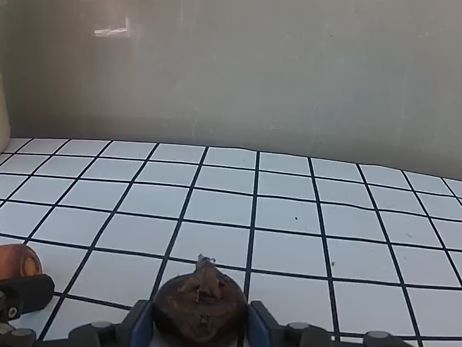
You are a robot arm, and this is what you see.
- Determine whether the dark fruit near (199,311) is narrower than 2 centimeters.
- nope
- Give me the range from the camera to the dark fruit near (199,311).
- 13.6 centimeters
